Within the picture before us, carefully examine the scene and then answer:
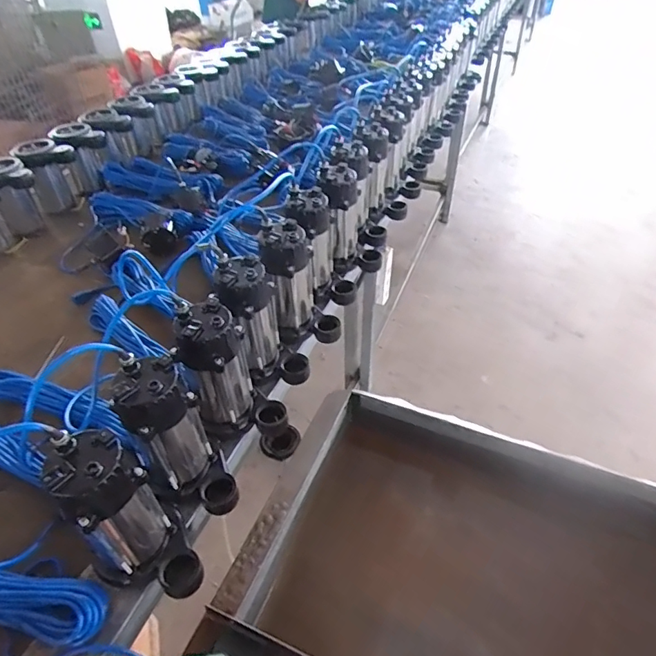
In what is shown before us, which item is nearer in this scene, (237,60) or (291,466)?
(291,466)

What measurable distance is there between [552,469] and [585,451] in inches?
43.26

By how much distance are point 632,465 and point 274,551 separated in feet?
5.331

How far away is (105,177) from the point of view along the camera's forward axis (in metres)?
1.581

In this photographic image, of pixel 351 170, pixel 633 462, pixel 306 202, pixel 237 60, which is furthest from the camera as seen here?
pixel 237 60

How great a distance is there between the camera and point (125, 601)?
659 millimetres

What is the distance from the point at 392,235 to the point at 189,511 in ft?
7.394

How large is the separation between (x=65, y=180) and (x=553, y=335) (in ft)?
6.702

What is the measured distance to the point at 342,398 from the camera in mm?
912

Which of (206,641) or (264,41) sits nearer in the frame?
(206,641)

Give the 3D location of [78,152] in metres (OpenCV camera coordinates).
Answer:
(-0.750, -0.528, 1.459)

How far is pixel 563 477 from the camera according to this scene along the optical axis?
2.868ft

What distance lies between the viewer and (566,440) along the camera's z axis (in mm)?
1834

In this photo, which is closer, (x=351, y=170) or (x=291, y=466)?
(x=291, y=466)

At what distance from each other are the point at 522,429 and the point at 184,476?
1453 millimetres

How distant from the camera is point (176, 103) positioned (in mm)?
1808

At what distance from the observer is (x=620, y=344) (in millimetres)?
2256

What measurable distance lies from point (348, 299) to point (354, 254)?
0.155m

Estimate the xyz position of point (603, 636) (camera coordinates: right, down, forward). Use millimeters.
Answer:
(455, 510, 803)

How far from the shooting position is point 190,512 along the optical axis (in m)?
0.759

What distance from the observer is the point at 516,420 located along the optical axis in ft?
6.135

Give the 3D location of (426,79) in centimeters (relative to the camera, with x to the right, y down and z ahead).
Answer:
(33.1, -83.5, 163.2)

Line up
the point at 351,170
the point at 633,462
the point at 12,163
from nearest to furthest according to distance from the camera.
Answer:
the point at 351,170 → the point at 12,163 → the point at 633,462
